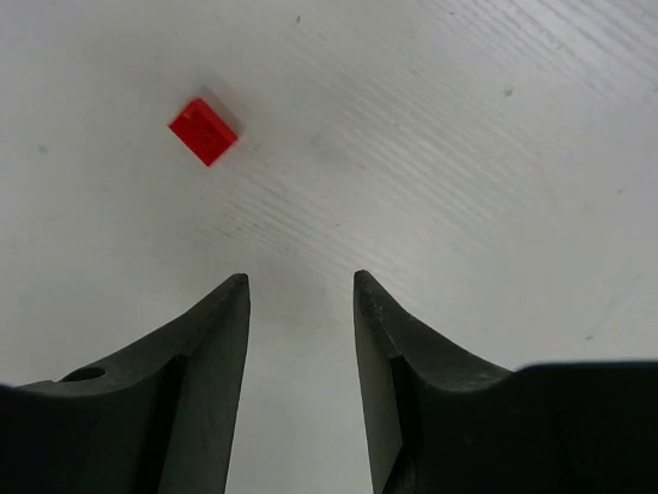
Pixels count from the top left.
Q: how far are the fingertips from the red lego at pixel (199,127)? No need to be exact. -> About 8 cm from the red lego at pixel (199,127).
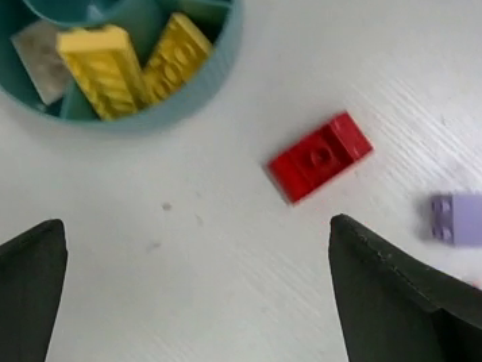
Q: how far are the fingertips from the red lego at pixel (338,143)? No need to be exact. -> About 20 cm from the red lego at pixel (338,143).
